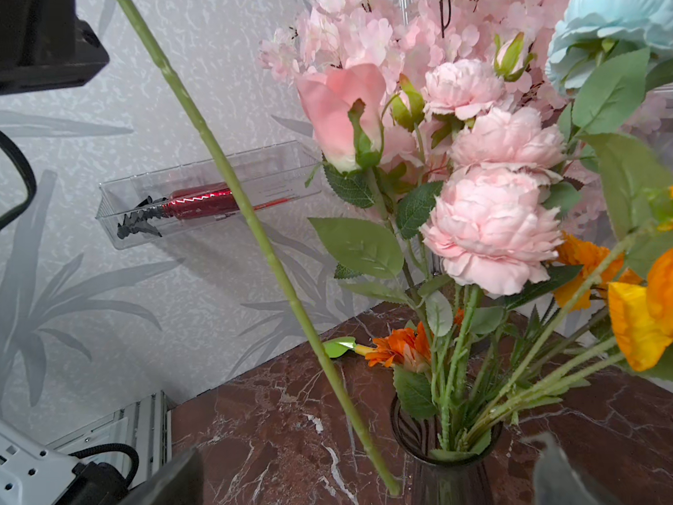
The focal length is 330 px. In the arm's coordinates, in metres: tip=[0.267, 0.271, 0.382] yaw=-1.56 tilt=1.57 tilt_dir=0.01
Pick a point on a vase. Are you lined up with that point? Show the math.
Vase: pixel (447, 502)
Where the gripper would land if lowered straight down: below the picture
Gap right in the picture ~ 0.031 m
Gap up in the picture ~ 0.122 m
Picture right, in the arm's axes = (cos(yaw), sin(yaw)) = (cos(-1.56), sin(-1.56)) = (0.011, -1.000)
Picture up, in the arm's axes = (-sin(yaw), cos(yaw)) = (1.000, 0.011)
Move = gap right * picture right + gap up * picture up = 0.031 * (0.011, -1.000) + 0.122 * (1.000, 0.011) = (0.122, -0.030) m
New position = tip + move = (0.267, 0.271) + (0.122, -0.030) = (0.389, 0.241) m
Length of the move = sqrt(0.122**2 + (-0.030)**2) = 0.126 m
Lined up (within 0.02 m)? 0.126 >= 0.02, so no
